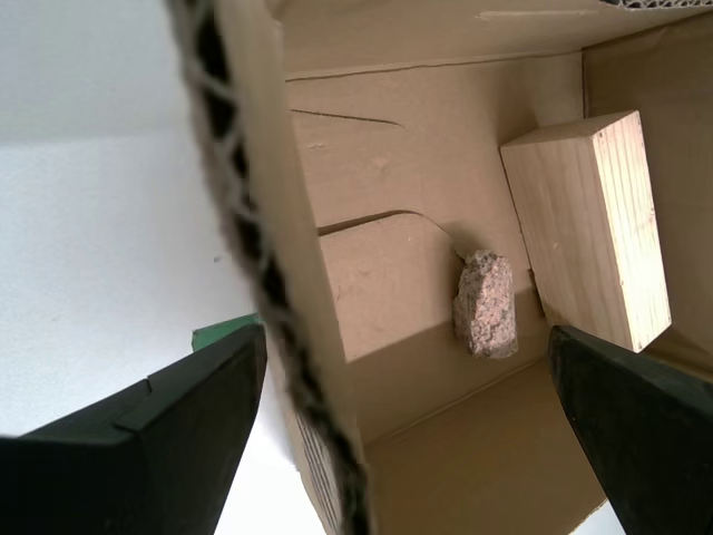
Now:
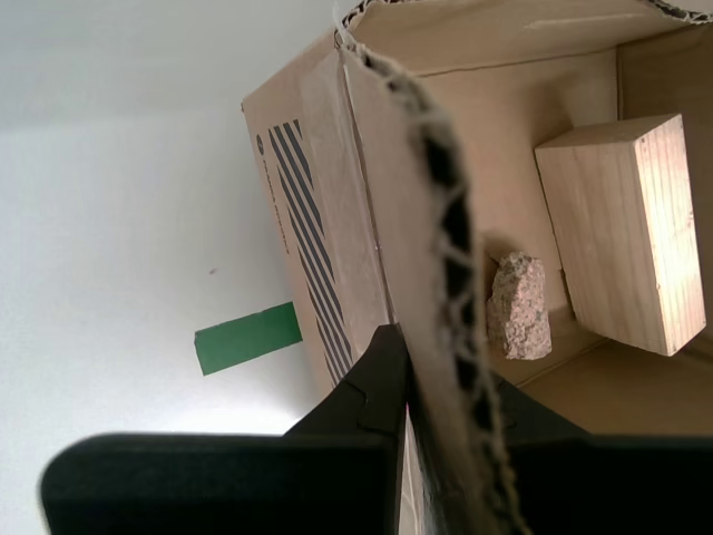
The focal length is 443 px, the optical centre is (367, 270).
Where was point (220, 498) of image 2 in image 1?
on the gripper
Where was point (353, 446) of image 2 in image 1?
on the gripper
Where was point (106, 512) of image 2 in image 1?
on the gripper
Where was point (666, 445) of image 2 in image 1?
on the gripper
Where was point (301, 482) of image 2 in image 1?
on the gripper
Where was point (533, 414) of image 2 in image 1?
on the gripper
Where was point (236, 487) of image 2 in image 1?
on the gripper
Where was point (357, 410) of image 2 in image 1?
on the gripper
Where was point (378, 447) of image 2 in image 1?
on the gripper
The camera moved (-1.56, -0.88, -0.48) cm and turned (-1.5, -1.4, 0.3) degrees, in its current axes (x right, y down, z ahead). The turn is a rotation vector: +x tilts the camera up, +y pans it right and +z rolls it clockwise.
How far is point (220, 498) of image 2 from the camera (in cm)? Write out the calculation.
In image 1: it moves with the camera, so can't triangulate
Estimated depth ≈ 3.6 cm
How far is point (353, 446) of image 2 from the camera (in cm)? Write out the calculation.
In image 1: it moves with the camera, so can't triangulate
Estimated depth ≈ 3.4 cm
